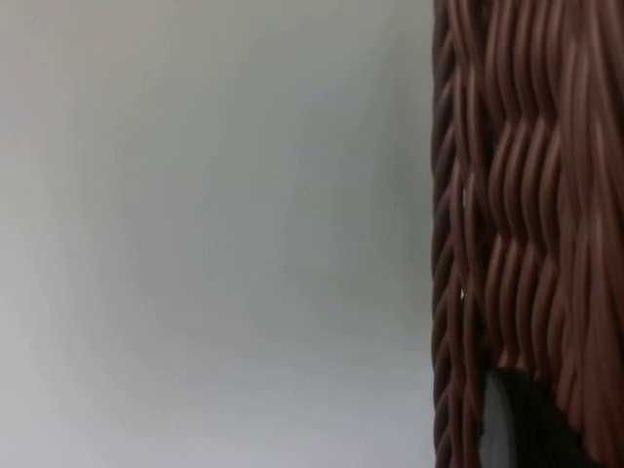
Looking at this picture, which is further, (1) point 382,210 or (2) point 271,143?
(1) point 382,210

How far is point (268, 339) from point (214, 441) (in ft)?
0.201

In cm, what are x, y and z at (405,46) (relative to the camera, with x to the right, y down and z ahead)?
(5.7, -12.7, 38.4)

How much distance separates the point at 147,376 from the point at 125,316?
0.111 feet

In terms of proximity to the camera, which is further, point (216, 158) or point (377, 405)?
point (377, 405)

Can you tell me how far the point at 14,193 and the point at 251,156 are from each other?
0.121 meters

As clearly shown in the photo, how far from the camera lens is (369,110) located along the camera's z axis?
0.372 metres

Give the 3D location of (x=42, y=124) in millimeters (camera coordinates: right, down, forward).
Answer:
(-133, -59, 294)

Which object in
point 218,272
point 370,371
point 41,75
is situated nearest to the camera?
point 41,75

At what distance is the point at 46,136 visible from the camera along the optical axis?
295mm

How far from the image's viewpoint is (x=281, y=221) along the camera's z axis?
1.136ft

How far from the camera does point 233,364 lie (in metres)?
0.334

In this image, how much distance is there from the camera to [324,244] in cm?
35.8

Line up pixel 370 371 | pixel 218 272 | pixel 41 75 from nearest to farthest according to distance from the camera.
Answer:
pixel 41 75
pixel 218 272
pixel 370 371

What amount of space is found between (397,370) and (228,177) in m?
0.161

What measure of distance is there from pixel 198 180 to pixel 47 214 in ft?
0.252

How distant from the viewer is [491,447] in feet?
0.318

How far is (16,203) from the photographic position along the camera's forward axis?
11.38 inches

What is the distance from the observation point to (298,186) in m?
0.351

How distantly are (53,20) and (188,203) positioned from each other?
11.0 centimetres

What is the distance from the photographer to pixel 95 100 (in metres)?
0.305

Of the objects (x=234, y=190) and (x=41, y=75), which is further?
(x=234, y=190)

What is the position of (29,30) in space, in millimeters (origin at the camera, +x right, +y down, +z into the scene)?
(-139, -104, 292)
